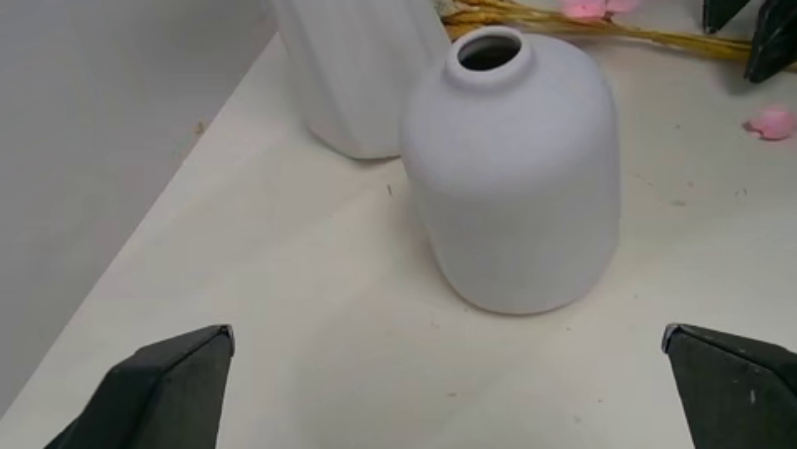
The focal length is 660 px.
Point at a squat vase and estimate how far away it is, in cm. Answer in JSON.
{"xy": [514, 167], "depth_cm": 14.9}
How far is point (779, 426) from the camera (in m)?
0.07
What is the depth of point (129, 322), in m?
0.24
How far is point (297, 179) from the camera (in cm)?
25.5
